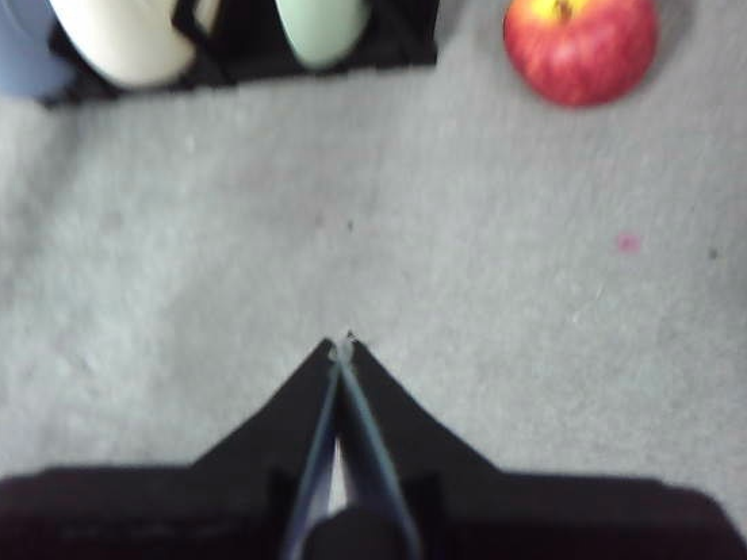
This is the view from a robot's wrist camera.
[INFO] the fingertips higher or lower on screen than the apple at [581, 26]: lower
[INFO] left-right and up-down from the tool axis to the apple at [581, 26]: right: 0.11m, then up: 0.06m
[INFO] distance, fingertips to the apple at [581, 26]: 0.22m
